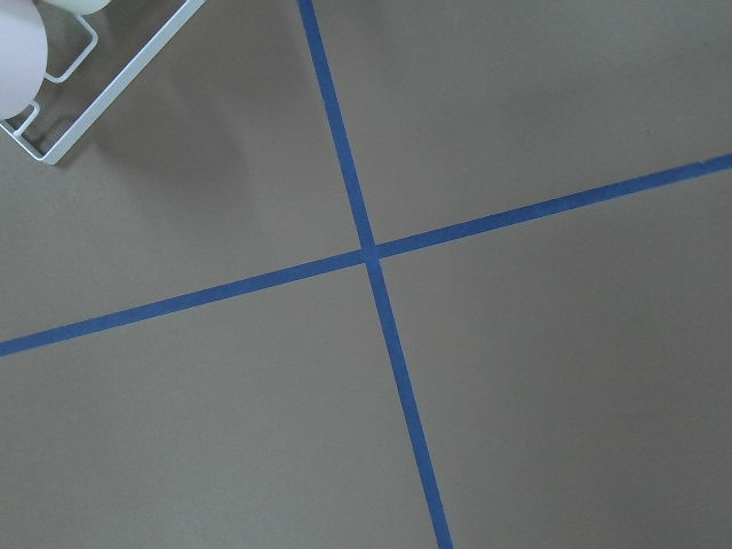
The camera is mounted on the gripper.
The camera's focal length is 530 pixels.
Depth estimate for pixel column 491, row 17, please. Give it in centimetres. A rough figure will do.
Roughly 37cm from the viewpoint.
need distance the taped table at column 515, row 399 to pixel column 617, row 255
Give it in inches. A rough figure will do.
I'd say 5in.
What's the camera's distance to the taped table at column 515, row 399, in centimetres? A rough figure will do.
It's 36cm away.
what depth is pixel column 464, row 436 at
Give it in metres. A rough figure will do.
I'd say 0.37m.
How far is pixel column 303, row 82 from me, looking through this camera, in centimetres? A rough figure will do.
Depth: 37cm.
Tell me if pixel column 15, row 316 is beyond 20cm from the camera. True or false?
true
